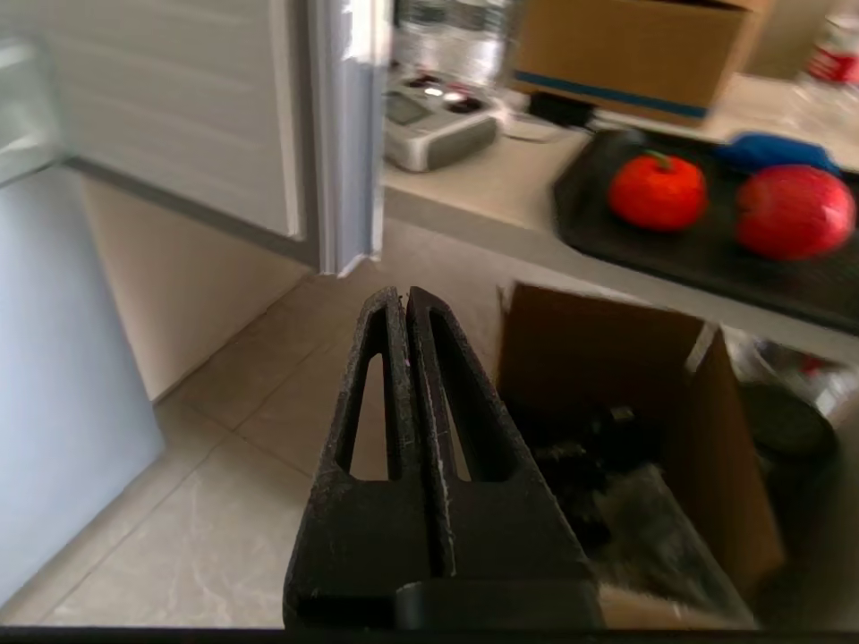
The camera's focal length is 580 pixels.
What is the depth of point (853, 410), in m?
1.086
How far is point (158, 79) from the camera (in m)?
0.562
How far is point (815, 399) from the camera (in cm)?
116.4
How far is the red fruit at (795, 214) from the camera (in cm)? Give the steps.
True size ≈ 8.3 cm
Opposite edges: (795, 165), (795, 259)
Apparent size = 259 − 165 = 94 px
Depth = focal length × true size ÷ apparent size = 580 × 8.3 ÷ 94 = 51.2 cm
